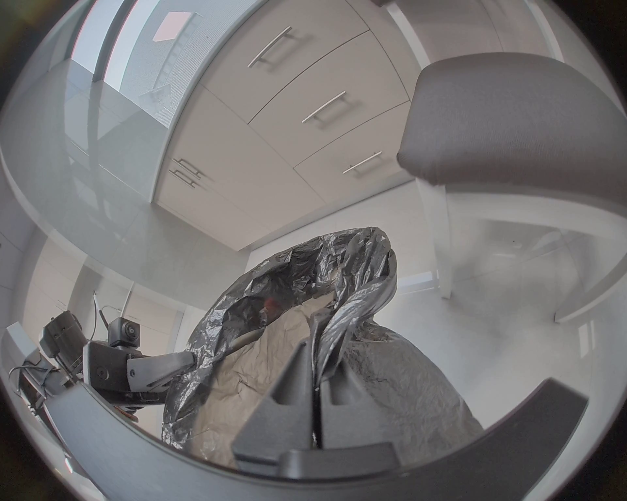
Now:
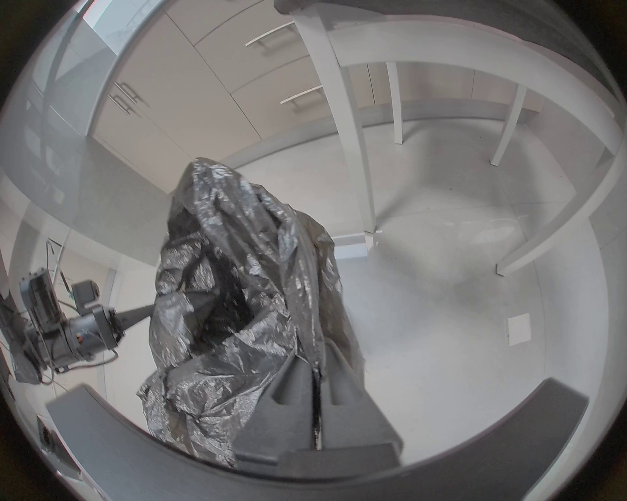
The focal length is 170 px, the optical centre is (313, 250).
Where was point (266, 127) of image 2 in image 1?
[330, 194]
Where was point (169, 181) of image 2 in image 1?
[238, 241]
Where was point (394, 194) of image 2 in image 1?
[465, 257]
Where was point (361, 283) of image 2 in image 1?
[442, 347]
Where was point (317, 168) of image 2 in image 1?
[386, 231]
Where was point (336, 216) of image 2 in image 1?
[413, 283]
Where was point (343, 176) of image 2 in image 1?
[413, 239]
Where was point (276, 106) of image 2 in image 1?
[338, 175]
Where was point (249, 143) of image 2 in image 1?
[315, 209]
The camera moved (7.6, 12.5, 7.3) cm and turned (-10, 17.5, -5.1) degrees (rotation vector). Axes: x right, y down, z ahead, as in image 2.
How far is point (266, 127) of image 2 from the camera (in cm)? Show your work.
Same point in image 1: (330, 194)
Lens distortion: too large to triangulate
Depth ~ 55.2 cm
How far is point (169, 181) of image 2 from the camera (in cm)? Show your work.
Same point in image 1: (238, 241)
Lens distortion: too large to triangulate
Depth ~ 75.8 cm
